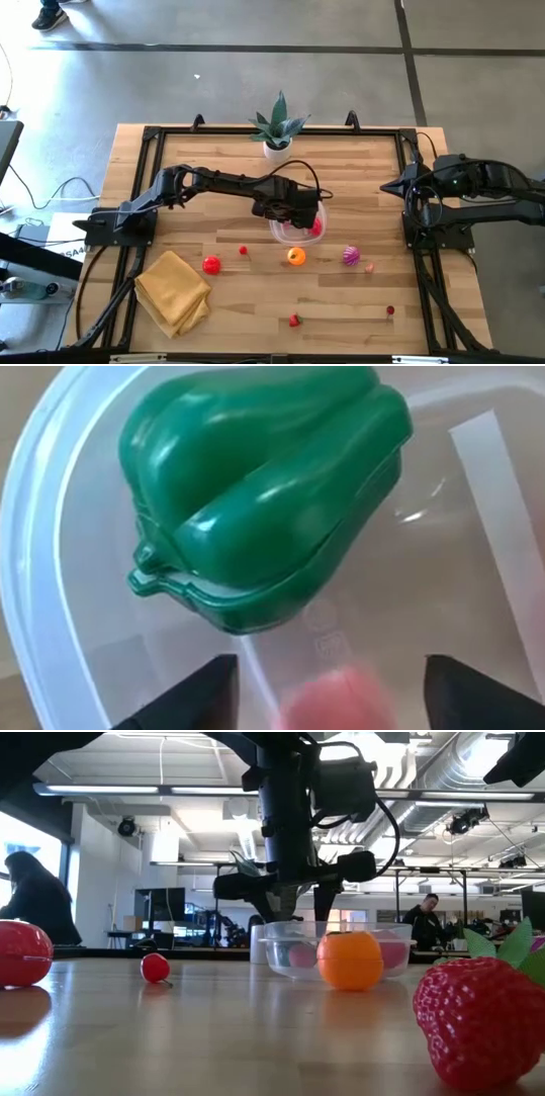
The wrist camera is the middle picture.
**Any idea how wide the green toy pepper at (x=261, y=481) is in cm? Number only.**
4.9

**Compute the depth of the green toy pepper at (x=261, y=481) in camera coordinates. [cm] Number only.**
8.1

